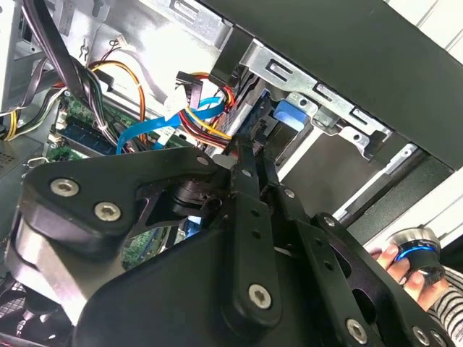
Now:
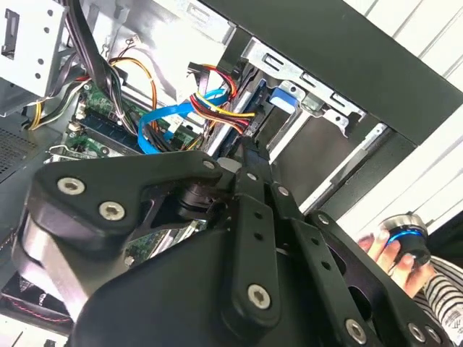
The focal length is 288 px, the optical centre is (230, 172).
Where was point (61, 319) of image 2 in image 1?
out of view
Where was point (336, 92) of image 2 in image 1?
[356, 107]
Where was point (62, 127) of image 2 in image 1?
[43, 137]
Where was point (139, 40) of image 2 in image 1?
[125, 40]
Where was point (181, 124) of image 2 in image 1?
[174, 134]
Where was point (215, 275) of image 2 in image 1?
on the gripper
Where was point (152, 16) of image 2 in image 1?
[138, 13]
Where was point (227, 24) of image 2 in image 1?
[221, 22]
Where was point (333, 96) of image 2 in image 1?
[353, 112]
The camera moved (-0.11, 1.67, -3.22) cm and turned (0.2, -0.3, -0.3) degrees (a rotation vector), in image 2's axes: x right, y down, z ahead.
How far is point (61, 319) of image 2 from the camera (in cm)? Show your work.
Match in image 1: out of view, so can't triangulate
Estimated depth ≈ 33.5 cm
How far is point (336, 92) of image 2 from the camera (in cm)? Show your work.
Match in image 1: (356, 107)
Lens distortion: small
Corrected for the turn = (356, 107) rotated by (-0.2, 0.3, 0.3) degrees = (358, 109)
Disparity in x = 358 - 336 = 22 px
Pixels from centre = 358 - 230 = 128 px
Depth = (focal length · move right - pixels from centre · move ahead) / disparity = (288 · (-0.11) - 128 · (-3.22)) / 22 = (-31.68 - (-412.16)) / 22 = 380.48 / 22 = 17.3 cm
